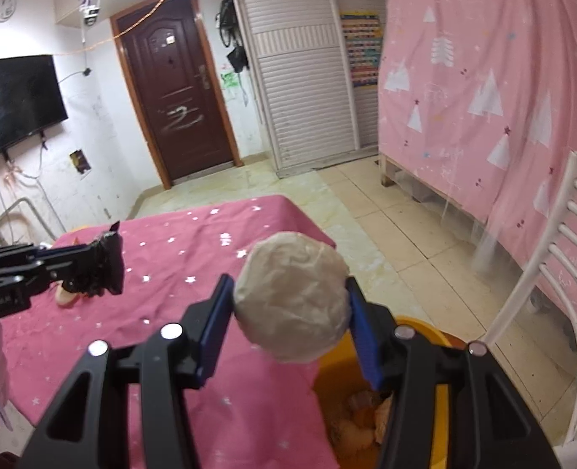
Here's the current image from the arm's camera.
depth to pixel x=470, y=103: 82.5 centimeters
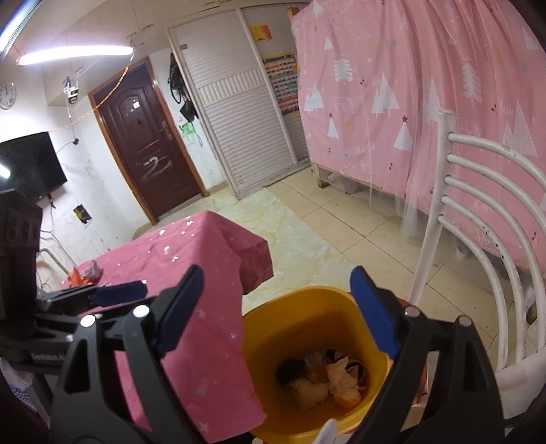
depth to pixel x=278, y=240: 146.0 centimeters
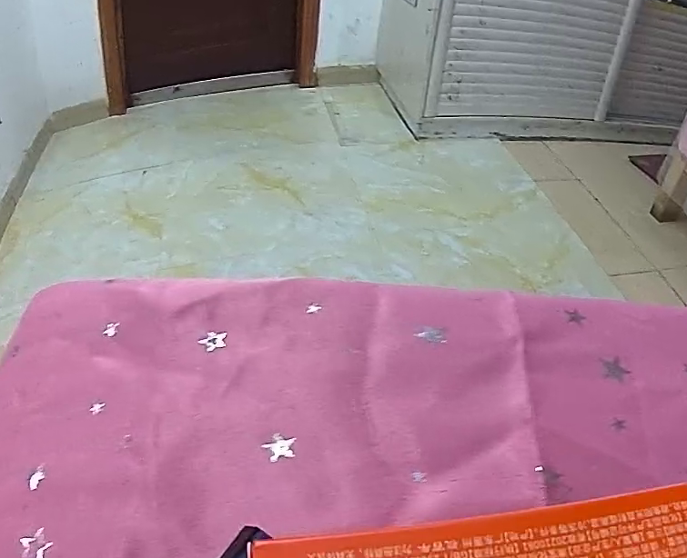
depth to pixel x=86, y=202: 173.2 centimeters
